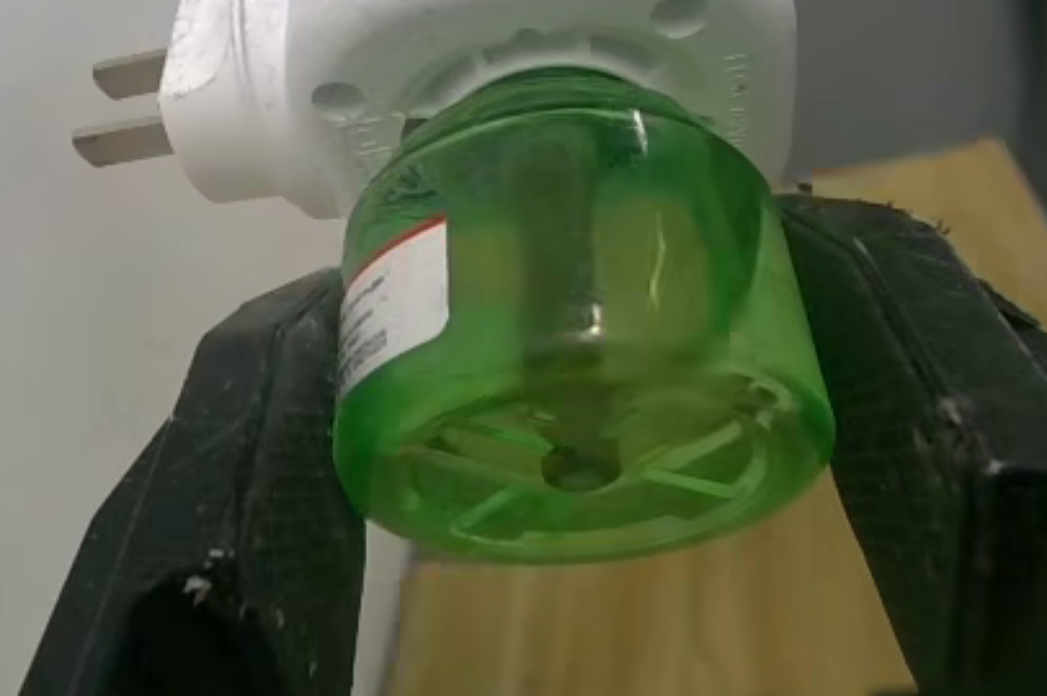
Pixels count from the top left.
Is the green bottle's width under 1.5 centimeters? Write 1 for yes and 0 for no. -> 0
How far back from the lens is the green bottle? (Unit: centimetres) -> 6.9
